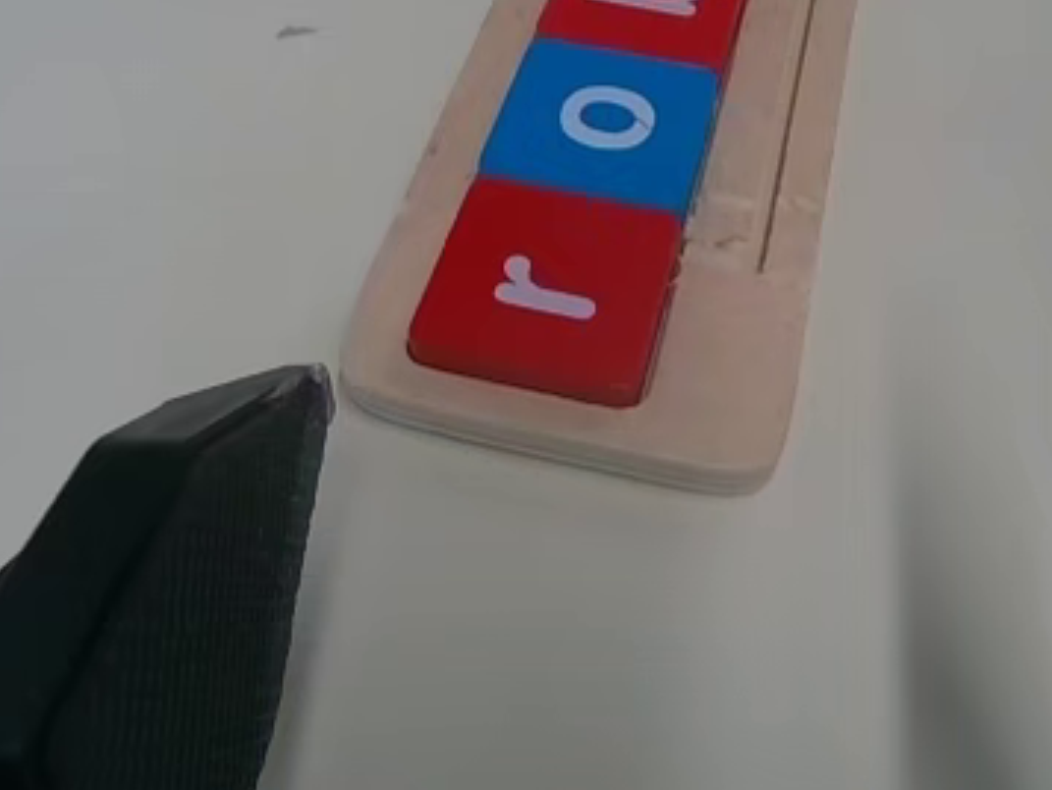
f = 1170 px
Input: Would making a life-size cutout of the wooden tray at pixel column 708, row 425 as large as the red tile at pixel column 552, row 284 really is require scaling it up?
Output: no
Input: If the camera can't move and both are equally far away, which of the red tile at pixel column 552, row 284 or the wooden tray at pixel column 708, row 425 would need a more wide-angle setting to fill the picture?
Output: the wooden tray
